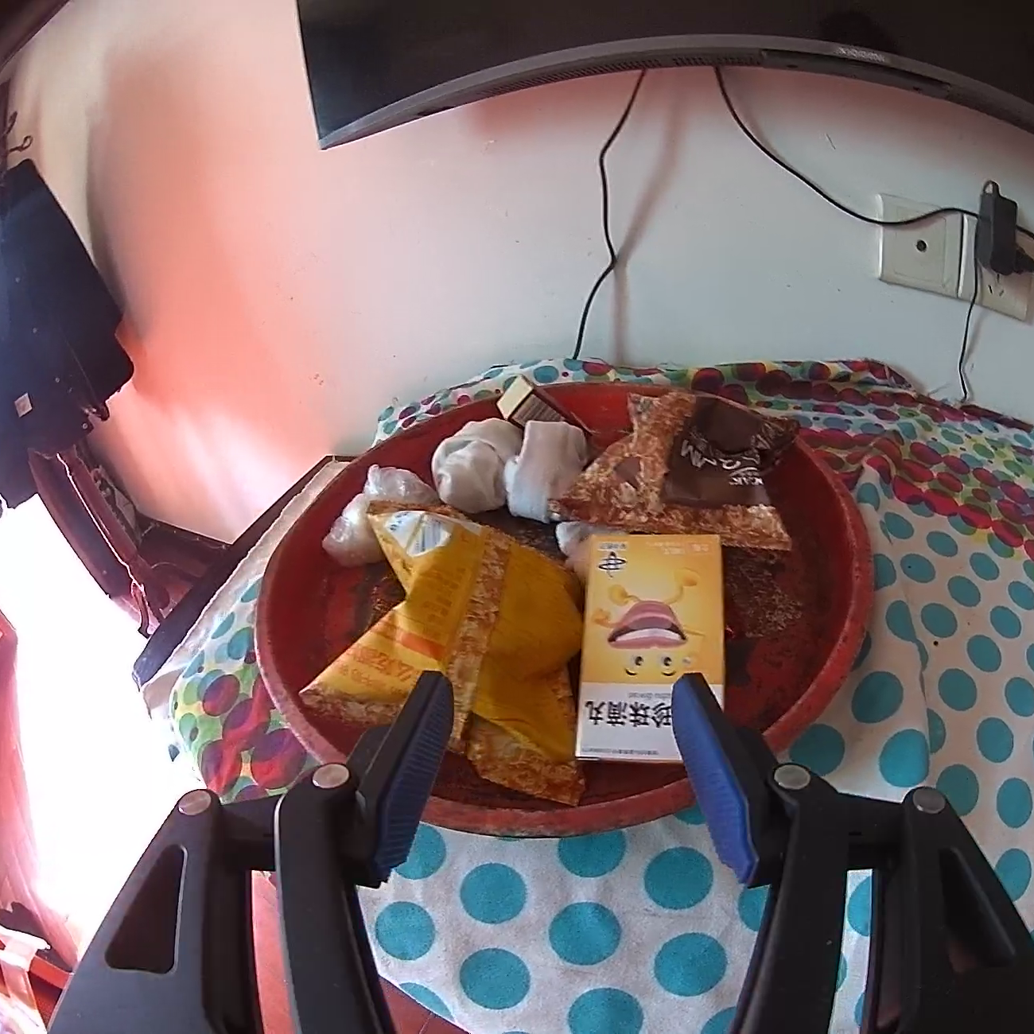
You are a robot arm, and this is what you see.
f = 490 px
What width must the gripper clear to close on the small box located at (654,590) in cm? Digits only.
5.0
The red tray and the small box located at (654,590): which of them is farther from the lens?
red tray
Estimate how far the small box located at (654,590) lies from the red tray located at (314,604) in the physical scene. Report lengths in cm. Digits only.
19.7
